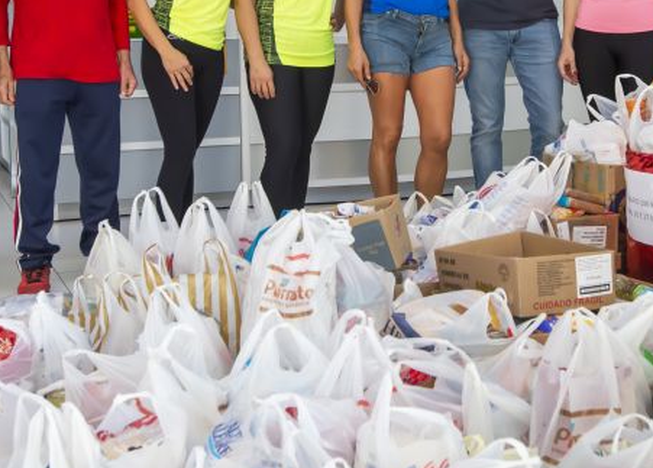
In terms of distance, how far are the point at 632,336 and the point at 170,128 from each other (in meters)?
2.30

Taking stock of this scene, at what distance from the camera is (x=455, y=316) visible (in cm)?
237

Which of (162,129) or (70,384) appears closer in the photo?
(70,384)

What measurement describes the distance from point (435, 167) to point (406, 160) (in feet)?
6.52

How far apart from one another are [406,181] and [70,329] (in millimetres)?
3785

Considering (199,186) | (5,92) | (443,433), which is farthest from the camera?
(199,186)

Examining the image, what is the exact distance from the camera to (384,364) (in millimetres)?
1909

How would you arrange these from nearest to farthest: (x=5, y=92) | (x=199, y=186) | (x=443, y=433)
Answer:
(x=443, y=433)
(x=5, y=92)
(x=199, y=186)

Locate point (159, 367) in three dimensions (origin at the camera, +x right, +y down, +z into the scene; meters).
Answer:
(-0.27, 0.21, 1.90)

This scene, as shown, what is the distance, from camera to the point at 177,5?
393 cm

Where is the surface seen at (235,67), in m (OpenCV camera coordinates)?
(-0.45, -0.83, 5.81)

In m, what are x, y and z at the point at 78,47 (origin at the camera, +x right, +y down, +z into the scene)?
(-0.79, -0.60, 3.77)

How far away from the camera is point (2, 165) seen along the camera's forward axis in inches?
297

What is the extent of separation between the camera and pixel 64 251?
4867 millimetres

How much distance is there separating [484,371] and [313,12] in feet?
7.16

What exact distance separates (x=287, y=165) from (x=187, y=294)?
160cm

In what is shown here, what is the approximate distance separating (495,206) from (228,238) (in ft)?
2.37

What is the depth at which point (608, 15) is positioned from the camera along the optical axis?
12.5ft

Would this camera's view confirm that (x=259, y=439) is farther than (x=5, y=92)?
No

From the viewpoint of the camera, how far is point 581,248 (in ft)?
8.71

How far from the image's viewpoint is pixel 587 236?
3157mm

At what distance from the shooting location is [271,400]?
5.51 feet

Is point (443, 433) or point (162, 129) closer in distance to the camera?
point (443, 433)
